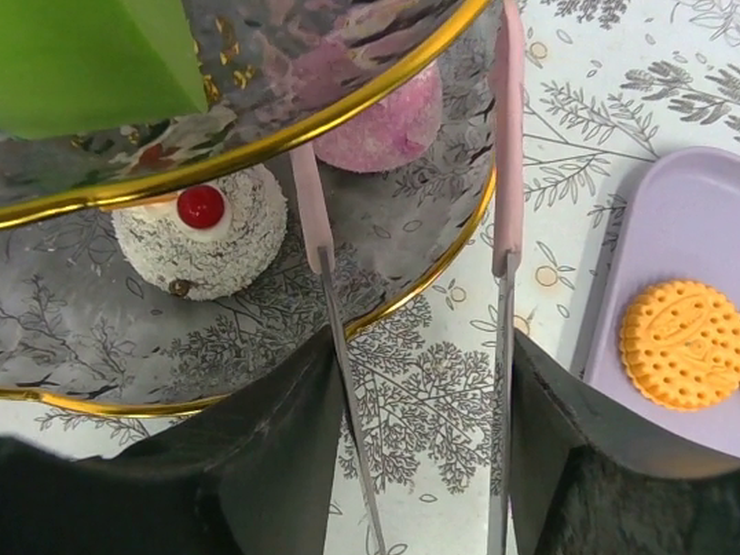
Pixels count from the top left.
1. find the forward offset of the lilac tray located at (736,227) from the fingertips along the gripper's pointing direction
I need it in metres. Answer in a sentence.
In the gripper's forward direction, the gap from the tips to the lilac tray located at (736,227) measures 0.086 metres.
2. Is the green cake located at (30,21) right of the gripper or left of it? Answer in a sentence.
Relative to my fingers, the green cake located at (30,21) is on my left.
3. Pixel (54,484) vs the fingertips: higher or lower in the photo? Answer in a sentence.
Pixel (54,484) is lower in the photo.
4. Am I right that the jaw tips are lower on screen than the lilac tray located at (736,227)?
Yes.
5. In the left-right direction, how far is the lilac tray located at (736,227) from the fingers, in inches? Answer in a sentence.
The lateral offset of the lilac tray located at (736,227) from the gripper fingertips is 5.1 inches to the right.
